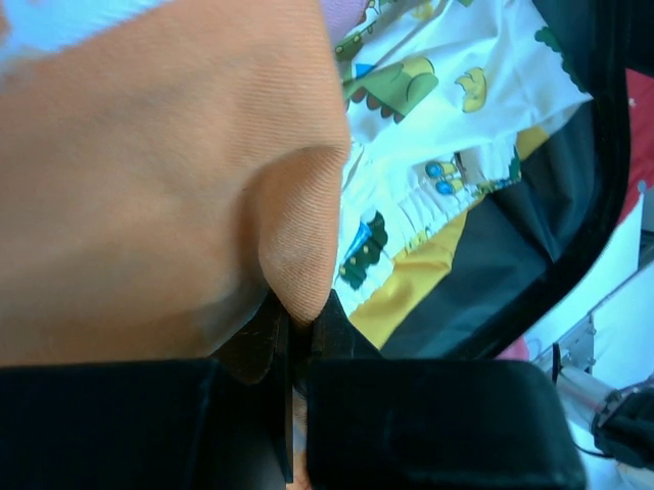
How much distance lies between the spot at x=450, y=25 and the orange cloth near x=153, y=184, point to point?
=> 0.197 m
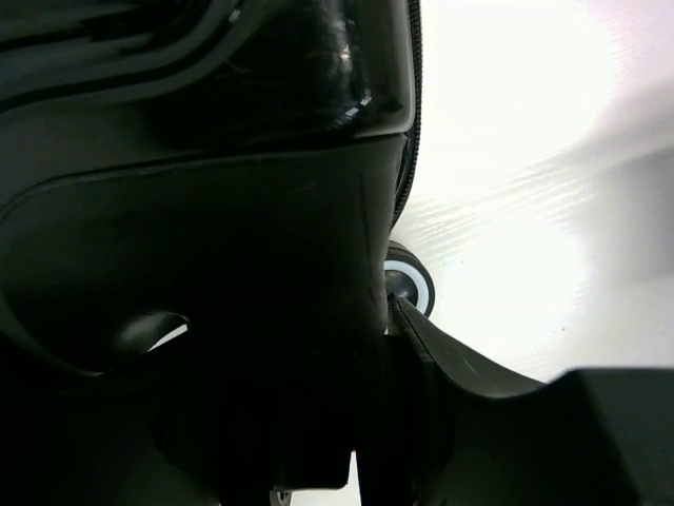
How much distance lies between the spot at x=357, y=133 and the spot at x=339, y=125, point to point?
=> 0.004 m
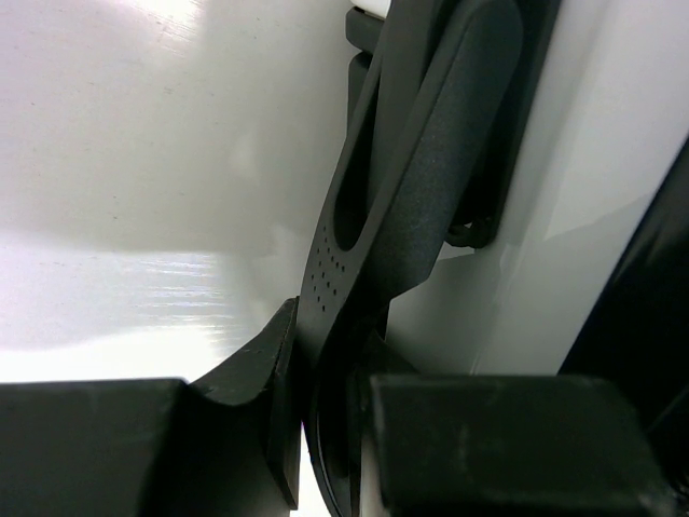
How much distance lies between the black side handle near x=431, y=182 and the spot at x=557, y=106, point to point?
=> 0.024 m
